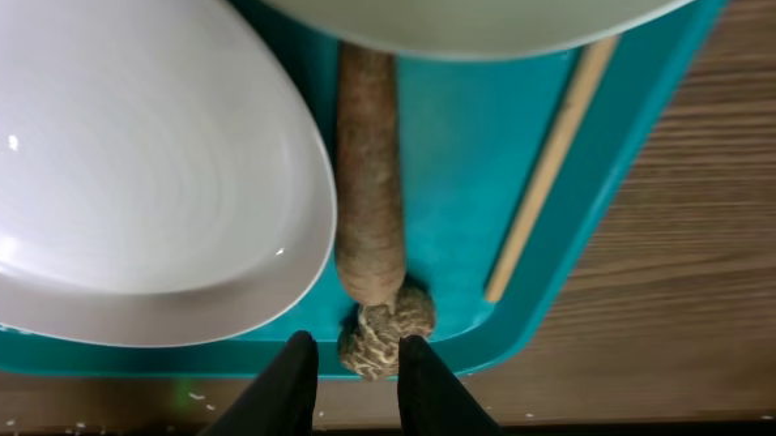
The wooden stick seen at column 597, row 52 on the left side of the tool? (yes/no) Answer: no
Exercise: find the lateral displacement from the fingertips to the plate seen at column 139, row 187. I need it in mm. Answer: 80 millimetres to the left
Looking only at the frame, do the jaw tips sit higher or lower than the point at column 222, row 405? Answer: higher
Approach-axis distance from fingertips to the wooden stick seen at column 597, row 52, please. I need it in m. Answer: 0.05 metres
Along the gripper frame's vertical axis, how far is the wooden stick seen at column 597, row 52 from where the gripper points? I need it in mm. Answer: 58 millimetres up
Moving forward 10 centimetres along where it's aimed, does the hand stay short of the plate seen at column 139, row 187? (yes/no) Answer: no
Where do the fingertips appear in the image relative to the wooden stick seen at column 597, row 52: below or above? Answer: below
